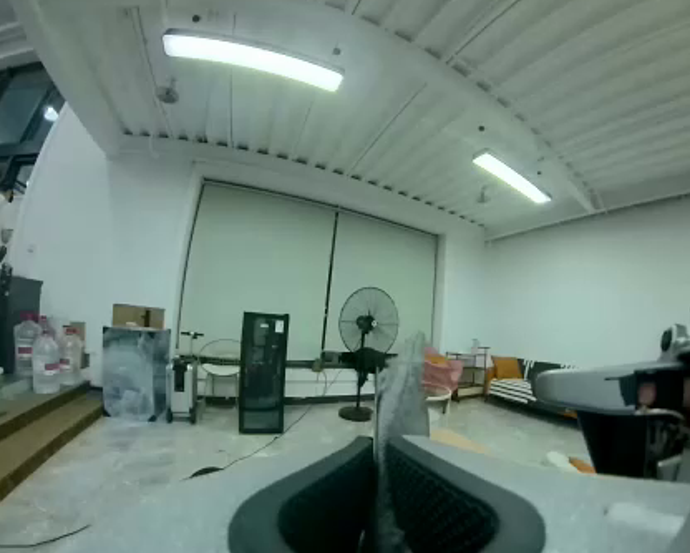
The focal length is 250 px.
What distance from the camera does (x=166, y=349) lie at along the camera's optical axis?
2214mm

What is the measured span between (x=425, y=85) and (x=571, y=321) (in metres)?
3.306

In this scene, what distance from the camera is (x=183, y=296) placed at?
2730 millimetres

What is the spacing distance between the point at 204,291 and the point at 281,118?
6.797 ft

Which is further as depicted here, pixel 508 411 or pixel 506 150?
pixel 508 411

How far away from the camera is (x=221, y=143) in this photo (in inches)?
110.23

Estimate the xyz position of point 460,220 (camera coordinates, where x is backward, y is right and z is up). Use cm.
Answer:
(-400.9, 194.9, 101.4)

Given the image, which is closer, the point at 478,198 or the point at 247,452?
the point at 247,452

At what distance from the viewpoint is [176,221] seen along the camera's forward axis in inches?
103.40

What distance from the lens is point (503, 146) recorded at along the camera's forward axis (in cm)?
218.1

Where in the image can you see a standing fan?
(365,332)

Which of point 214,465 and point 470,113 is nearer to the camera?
point 214,465

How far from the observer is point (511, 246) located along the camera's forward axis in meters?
3.706

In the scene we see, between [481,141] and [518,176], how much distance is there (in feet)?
1.727

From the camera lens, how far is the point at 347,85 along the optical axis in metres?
1.919

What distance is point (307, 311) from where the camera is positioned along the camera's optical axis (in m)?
3.237

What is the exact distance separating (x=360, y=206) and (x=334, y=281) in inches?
44.24

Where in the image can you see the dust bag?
[390,392]

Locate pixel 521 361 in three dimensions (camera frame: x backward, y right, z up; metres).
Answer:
(-3.090, 2.687, -1.243)
